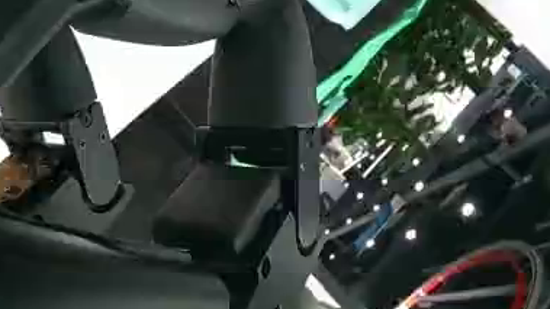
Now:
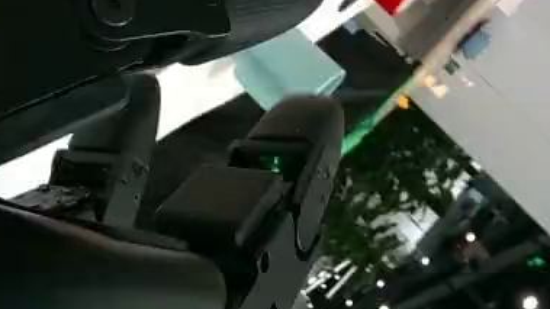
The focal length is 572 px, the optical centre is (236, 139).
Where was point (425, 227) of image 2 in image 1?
[462, 104]
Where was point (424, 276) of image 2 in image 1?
[460, 153]
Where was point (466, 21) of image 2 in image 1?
out of view
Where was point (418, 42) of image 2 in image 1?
out of view
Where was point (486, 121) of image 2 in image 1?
out of view
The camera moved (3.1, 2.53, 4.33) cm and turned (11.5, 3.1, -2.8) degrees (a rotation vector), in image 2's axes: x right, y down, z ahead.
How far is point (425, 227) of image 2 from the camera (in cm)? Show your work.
Match in image 1: (462, 104)
Lens distortion: small
With the camera's turn undone = (462, 104) rotated by (-11.5, -3.1, 2.8) degrees = (427, 229)
Disparity in x = 427 - 425 = 2 px, too small to triangulate
Depth by eye ~ 401.9 cm
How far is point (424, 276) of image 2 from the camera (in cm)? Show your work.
Match in image 1: (460, 153)
Lens distortion: small
With the camera's turn undone = (460, 153) rotated by (-11.5, -3.1, 2.8) degrees = (427, 279)
Disparity in x = 427 - 424 = 3 px, too small to triangulate
Depth by eye ~ 410.4 cm
